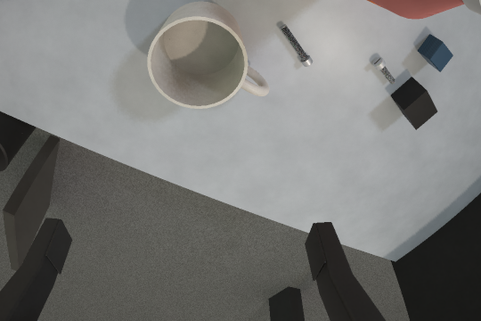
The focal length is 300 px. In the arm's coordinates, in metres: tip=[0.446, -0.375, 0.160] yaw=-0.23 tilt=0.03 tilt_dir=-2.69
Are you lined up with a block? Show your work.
Block: pixel (414, 102)
Spot straight below the gripper: (205, 39)
Error right in the image ≈ 0.256 m
Error up in the image ≈ -0.044 m
Image right, in the arm's axes = (cos(yaw), sin(yaw)) = (cos(-0.23), sin(-0.23)) = (0.974, -0.228)
Image up, in the arm's axes = (-sin(yaw), cos(yaw)) = (0.228, 0.974)
Move = error right × image right + error up × image up = 0.256 × (0.974, -0.228) + (-0.044) × (0.228, 0.974) = (0.239, -0.101) m
Goal = tip + move = (0.446, -0.375) + (0.239, -0.101) = (0.685, -0.476) m
Length of the move = √(0.239² + (-0.101)²) = 0.259 m
Lined up (within 0.02 m)? 0.259 ≥ 0.02, so no
